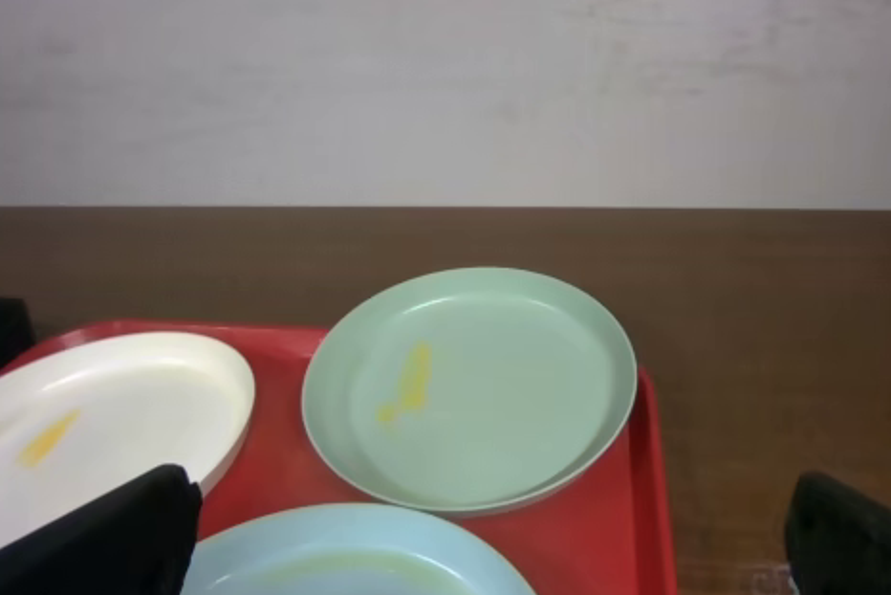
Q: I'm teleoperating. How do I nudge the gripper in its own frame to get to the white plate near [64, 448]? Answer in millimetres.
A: 244 mm left; 166 mm down; 205 mm forward.
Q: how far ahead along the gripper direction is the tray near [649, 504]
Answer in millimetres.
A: 145 mm.
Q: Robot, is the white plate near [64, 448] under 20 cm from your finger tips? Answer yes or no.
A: No.
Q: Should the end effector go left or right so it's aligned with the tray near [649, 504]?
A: Right.
